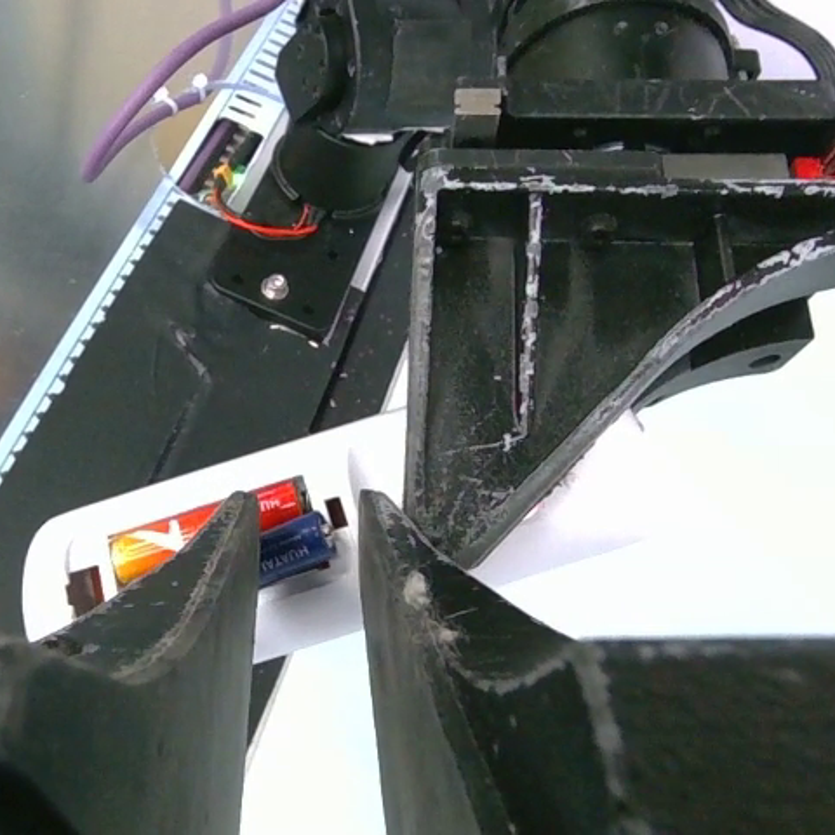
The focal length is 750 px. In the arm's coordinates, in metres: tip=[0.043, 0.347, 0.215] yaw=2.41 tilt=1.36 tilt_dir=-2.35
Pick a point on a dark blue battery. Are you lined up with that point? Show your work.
Dark blue battery: at (296, 550)
Where the gripper would land if lowered straight down: (298, 520)
Error right in the picture ≈ 0.000 m
Error up in the picture ≈ -0.006 m
Picture right, in the arm's axes = (cos(yaw), sin(yaw)) = (cos(2.41), sin(2.41)) = (-0.744, 0.668)
Picture up, in the arm's axes = (-sin(yaw), cos(yaw)) = (-0.668, -0.744)
Move = error right × picture right + error up × picture up = 0.000 × (-0.744, 0.668) + (-0.006) × (-0.668, -0.744) = (0.004, 0.004) m
New position = tip + move = (0.043, 0.347) + (0.004, 0.004) = (0.047, 0.351) m
Length of the move = √(0.004² + 0.004²) = 0.006 m
Lined up (within 0.02 m)? 0.006 < 0.02, so yes
